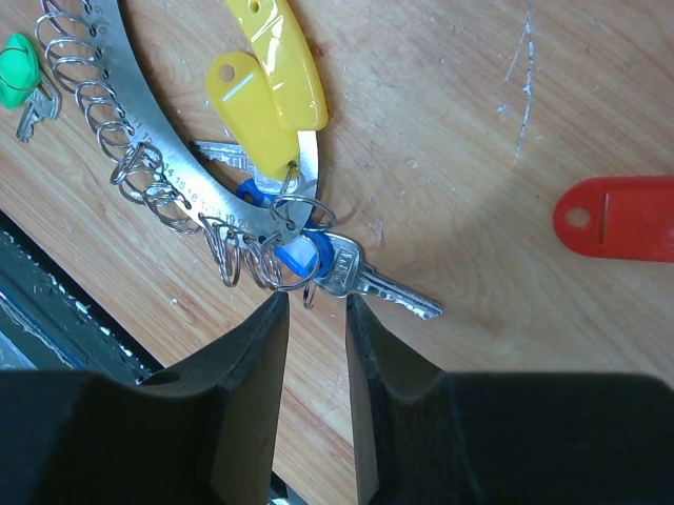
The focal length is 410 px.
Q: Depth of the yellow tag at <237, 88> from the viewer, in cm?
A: 14.1
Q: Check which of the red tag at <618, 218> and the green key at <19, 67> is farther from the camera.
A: green key
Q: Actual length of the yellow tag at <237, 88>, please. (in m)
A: 0.047
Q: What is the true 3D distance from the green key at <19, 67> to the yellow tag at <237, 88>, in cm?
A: 13.1
